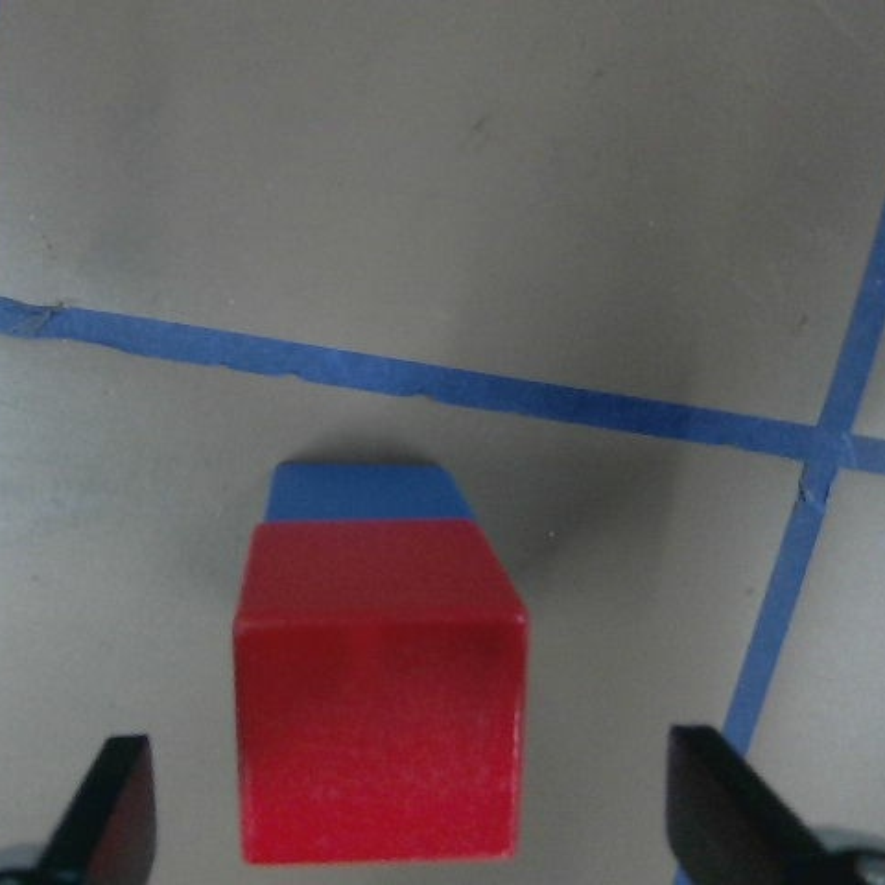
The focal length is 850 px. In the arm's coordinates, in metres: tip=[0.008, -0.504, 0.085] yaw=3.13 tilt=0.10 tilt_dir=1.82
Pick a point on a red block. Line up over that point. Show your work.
Red block: at (378, 692)
Where the gripper would land: (406, 757)
Offset right in the image ≈ -0.006 m
Offset up in the image ≈ 0.020 m
Image right, in the arm's axes = (cos(yaw), sin(yaw)) = (cos(3.13), sin(3.13)) = (-1.000, 0.012)
Image up, in the arm's axes = (-sin(yaw), cos(yaw)) = (-0.012, -1.000)
Move = offset right * image right + offset up * image up = -0.006 * (-1.000, 0.012) + 0.020 * (-0.012, -1.000) = (0.006, -0.020) m
Target = tip + move = (0.008, -0.504) + (0.006, -0.020) = (0.014, -0.524) m
Distance to move = sqrt(0.006^2 + (-0.020)^2) = 0.021 m
Already lined up (within 0.02 m)? 0.021 >= 0.02, so no
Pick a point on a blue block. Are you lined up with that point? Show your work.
Blue block: at (364, 489)
Where the gripper would land: (406, 757)
Offset right in the image ≈ -0.004 m
Offset up in the image ≈ 0.036 m
Image right, in the arm's axes = (cos(yaw), sin(yaw)) = (cos(3.13), sin(3.13)) = (-1.000, 0.012)
Image up, in the arm's axes = (-sin(yaw), cos(yaw)) = (-0.012, -1.000)
Move = offset right * image right + offset up * image up = -0.004 * (-1.000, 0.012) + 0.036 * (-0.012, -1.000) = (0.004, -0.036) m
Target = tip + move = (0.008, -0.504) + (0.004, -0.036) = (0.012, -0.540) m
Distance to move = sqrt(0.004^2 + (-0.036)^2) = 0.036 m
Lined up (within 0.02 m)? 0.036 >= 0.02, so no
